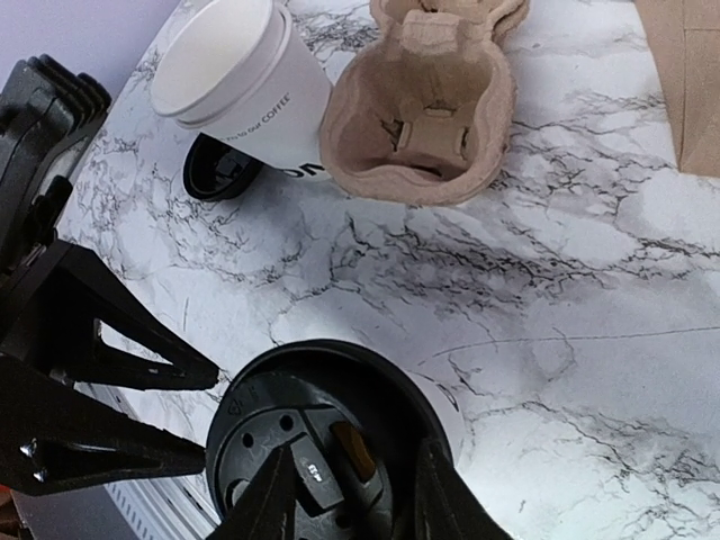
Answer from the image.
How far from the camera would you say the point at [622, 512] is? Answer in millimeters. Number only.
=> 142
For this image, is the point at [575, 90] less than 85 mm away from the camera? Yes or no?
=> no
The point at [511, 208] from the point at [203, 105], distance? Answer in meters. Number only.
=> 0.17
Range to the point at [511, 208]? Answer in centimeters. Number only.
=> 21
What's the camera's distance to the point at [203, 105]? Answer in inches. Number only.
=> 6
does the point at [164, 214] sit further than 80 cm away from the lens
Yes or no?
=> no
